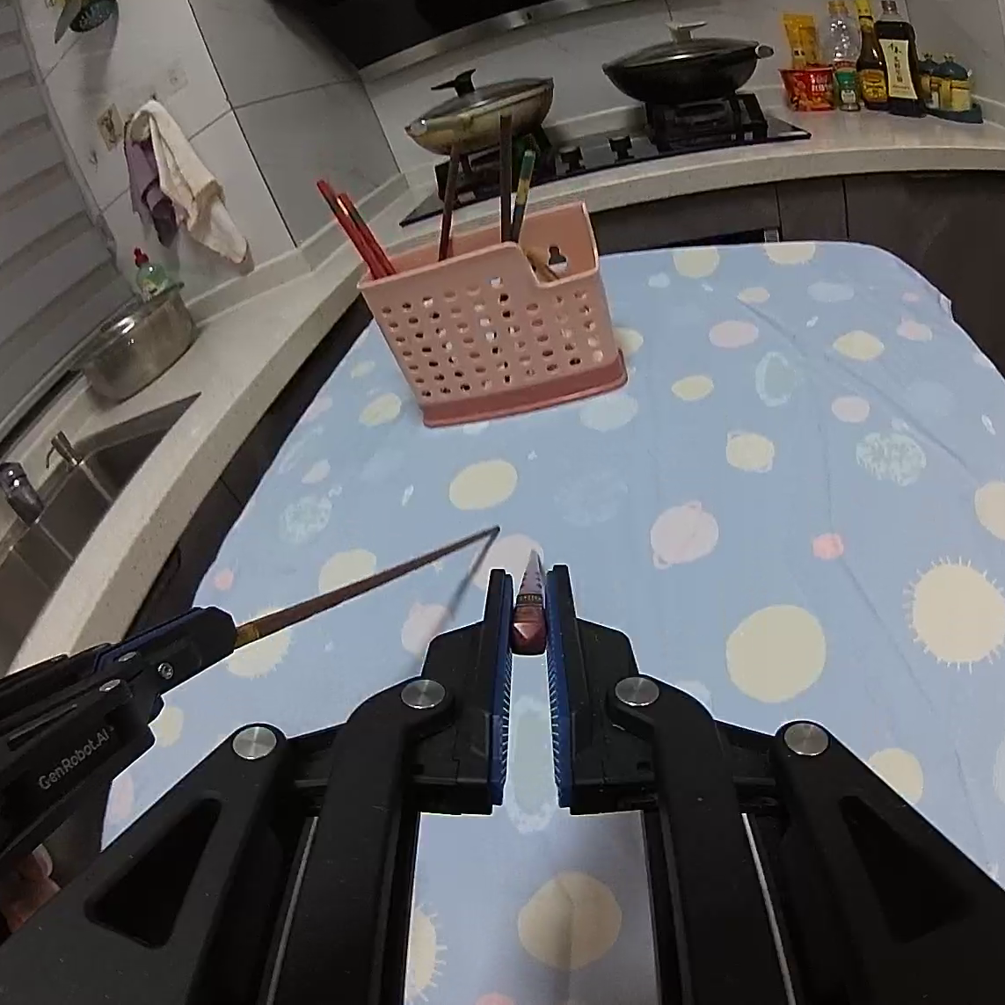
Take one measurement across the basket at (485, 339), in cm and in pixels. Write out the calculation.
Actual size ≈ 15.9 cm
Opposite edges: (469, 232), (515, 413)
Size in pixels = √((515 − 469)² + (413 − 232)²) = 187 px
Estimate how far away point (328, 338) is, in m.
0.73
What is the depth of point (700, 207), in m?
0.76
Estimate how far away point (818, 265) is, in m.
0.50
